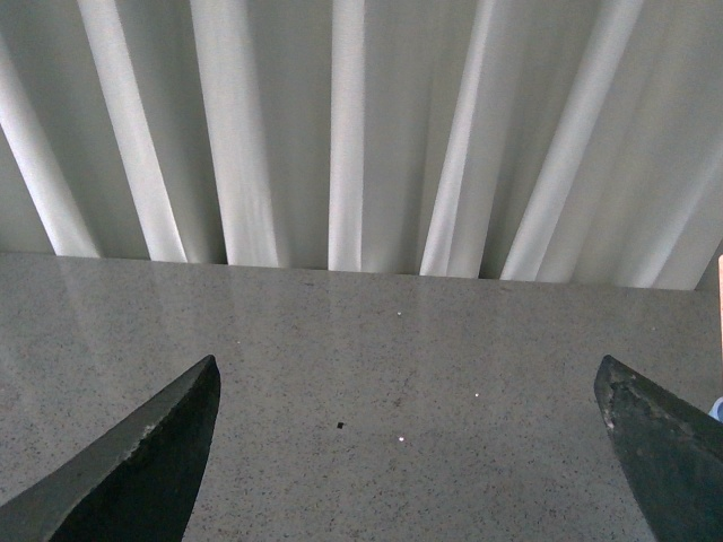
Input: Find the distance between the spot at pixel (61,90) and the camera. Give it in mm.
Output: approx. 575 millimeters
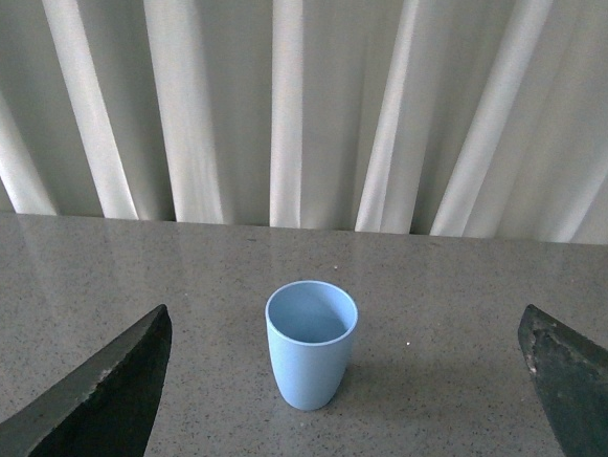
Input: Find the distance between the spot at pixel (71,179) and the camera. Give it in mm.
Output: approx. 684 millimeters
